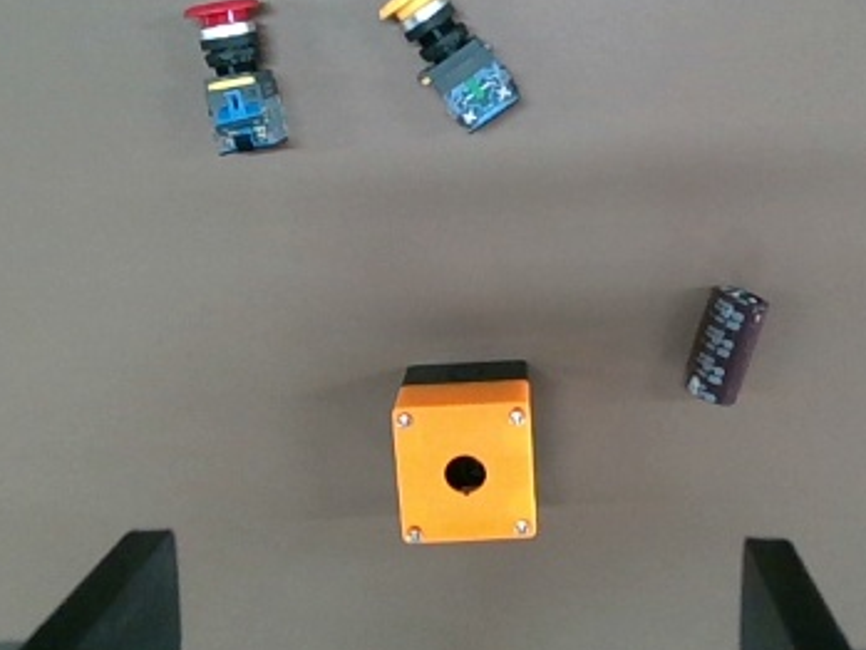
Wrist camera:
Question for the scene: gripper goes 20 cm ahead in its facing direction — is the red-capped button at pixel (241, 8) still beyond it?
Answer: yes
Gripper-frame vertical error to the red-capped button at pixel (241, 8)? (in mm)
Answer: up: 125
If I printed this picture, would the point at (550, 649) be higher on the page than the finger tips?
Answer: no
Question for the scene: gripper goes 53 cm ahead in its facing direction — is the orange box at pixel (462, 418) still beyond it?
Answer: no
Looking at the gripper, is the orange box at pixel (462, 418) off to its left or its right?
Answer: left
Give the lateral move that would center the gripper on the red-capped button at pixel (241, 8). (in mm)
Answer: left: 136
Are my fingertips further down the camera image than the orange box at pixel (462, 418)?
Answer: yes
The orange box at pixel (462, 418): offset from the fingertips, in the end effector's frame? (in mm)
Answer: left: 22 / down: 86 / forward: 330
